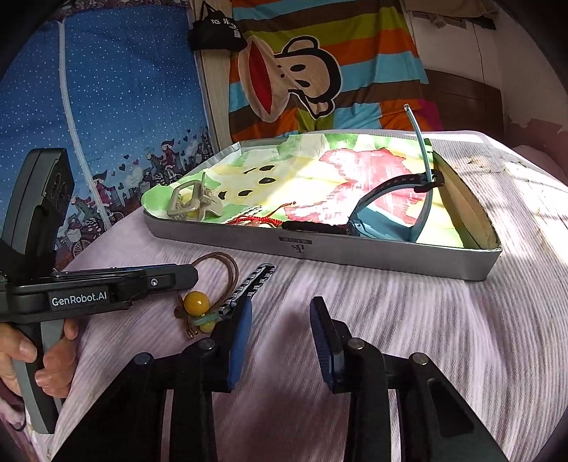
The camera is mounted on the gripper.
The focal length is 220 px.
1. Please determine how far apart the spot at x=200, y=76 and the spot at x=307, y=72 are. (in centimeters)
66.9cm
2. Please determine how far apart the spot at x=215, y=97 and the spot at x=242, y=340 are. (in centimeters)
143.5cm
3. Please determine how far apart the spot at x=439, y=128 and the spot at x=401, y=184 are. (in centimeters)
134.4cm
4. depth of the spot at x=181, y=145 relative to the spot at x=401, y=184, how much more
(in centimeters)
77.7cm
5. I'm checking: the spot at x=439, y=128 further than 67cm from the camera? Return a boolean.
true
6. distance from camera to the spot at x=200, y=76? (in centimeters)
91.5cm
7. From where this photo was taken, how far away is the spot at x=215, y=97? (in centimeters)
107.5cm
